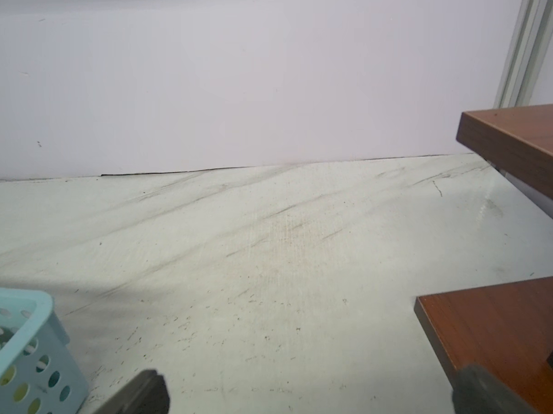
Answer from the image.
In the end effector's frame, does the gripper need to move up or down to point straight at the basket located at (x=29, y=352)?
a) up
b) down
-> b
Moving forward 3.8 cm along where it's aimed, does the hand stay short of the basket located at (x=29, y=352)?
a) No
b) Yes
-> b
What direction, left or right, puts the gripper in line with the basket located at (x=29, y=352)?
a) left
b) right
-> a
